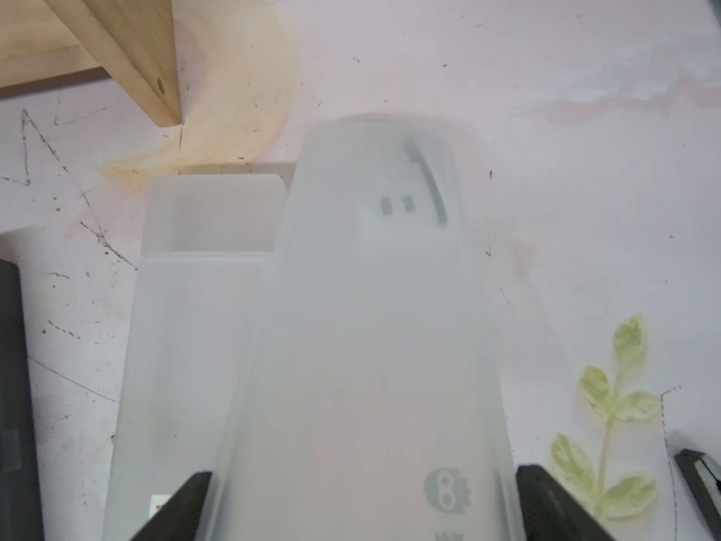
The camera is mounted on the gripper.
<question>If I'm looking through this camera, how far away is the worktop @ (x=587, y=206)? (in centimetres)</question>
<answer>21.8</answer>
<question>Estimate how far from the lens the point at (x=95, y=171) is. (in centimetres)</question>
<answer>23.0</answer>
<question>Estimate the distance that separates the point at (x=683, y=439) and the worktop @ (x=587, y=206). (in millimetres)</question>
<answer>122</answer>
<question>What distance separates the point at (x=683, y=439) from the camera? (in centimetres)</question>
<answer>18.9</answer>
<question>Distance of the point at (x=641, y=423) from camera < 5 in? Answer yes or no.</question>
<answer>no</answer>
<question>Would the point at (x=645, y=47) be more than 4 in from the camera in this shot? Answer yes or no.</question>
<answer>yes</answer>
